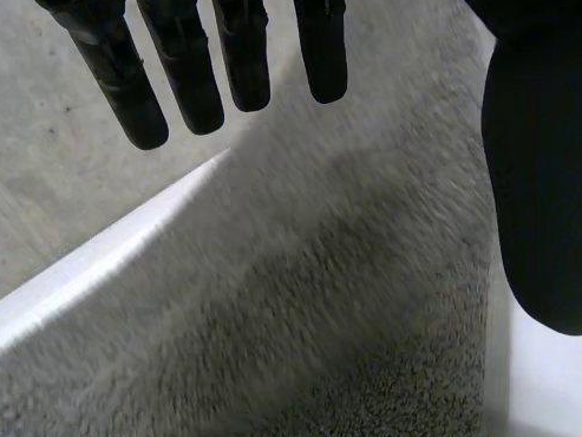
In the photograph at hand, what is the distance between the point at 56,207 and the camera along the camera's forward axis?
0.67m

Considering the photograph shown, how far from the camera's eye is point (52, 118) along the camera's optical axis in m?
0.67

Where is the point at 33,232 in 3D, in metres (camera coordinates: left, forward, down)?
(0.349, 0.654, 0.019)

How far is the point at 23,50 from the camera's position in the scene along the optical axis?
0.65 meters

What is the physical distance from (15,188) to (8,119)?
0.09 m

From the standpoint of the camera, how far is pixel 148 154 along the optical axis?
75.2 cm

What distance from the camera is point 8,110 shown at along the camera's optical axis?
0.64 m

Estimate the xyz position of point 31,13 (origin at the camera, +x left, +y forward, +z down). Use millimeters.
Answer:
(350, 656, -277)

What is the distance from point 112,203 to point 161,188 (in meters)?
0.08

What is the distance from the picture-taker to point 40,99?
2.170ft

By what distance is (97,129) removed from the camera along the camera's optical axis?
0.71m

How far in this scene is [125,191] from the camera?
729 mm

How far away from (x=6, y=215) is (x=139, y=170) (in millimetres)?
190

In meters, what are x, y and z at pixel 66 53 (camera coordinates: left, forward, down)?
(0.316, 0.681, -0.233)

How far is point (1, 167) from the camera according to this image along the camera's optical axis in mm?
632
